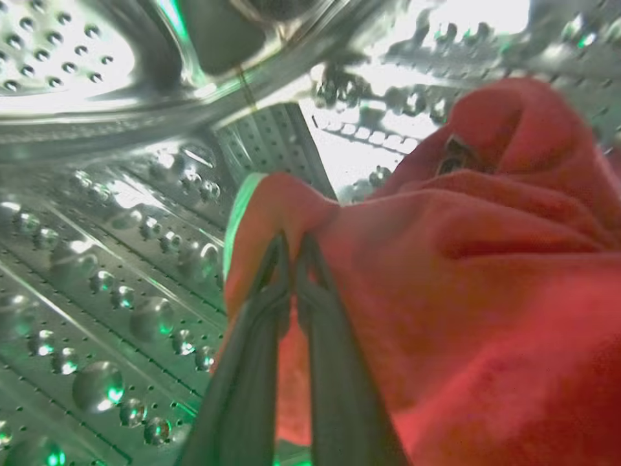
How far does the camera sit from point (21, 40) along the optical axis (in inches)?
8.04

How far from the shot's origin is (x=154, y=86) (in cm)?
25.6

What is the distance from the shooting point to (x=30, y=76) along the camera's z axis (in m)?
0.221

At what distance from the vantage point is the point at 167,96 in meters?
0.262

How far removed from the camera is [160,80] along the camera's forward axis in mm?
254

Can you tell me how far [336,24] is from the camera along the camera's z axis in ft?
0.785
